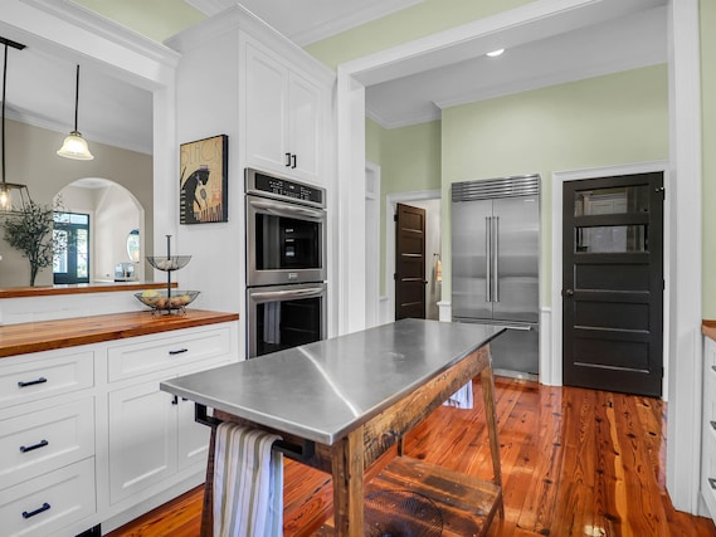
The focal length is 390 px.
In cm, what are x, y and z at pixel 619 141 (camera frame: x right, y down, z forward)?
(245, -119, 359)

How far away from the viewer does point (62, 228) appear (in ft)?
27.3

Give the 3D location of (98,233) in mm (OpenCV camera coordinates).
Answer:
(-5705, -778, 8867)

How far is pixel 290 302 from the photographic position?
8.84 ft

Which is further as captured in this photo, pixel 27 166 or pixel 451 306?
pixel 27 166

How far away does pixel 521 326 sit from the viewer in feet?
13.0

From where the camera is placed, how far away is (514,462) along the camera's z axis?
7.90 ft

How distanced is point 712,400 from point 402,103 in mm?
3945

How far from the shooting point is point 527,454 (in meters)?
2.50

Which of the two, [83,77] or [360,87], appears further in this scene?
[83,77]

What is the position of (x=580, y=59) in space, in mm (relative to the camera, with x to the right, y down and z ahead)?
(2058, -1928, 3556)

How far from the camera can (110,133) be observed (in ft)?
19.1

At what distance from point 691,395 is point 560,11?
2.15 m

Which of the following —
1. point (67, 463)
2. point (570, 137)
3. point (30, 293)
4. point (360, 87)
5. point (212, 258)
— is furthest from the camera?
point (570, 137)

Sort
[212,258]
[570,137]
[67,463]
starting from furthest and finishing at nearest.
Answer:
[570,137] → [212,258] → [67,463]

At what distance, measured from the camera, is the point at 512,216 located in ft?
13.0

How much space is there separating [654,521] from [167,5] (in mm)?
4010

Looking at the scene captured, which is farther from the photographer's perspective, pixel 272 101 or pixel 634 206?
pixel 634 206

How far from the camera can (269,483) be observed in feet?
3.14

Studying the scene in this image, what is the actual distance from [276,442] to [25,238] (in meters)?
5.89

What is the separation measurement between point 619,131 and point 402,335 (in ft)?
10.8

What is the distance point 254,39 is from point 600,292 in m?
3.58

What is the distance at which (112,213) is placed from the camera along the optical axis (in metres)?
8.77
